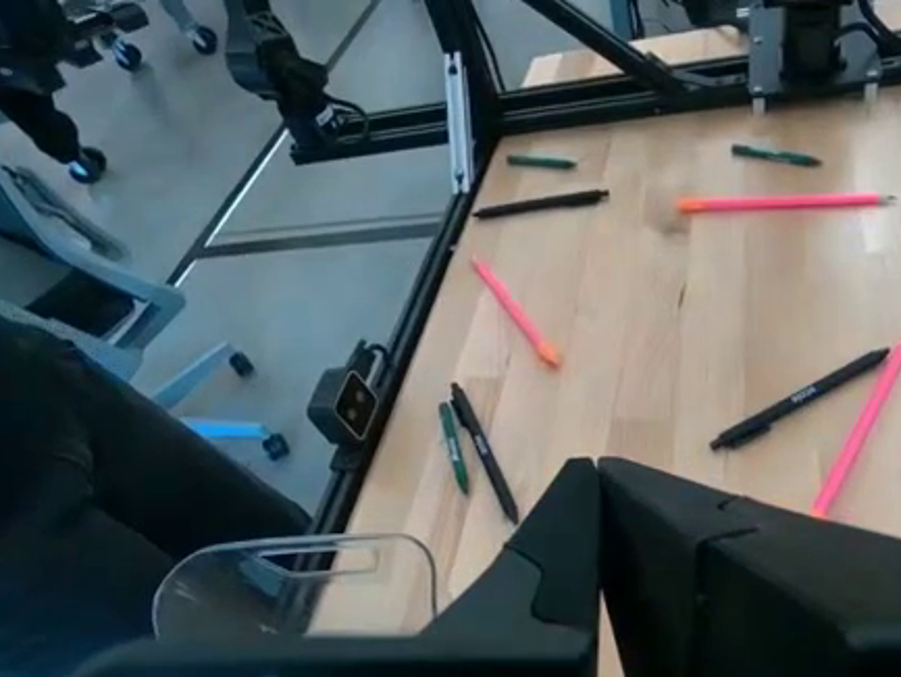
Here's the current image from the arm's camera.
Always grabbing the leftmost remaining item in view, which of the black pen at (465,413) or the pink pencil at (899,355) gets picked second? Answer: the pink pencil
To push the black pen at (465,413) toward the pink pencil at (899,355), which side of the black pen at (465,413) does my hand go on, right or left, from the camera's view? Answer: left
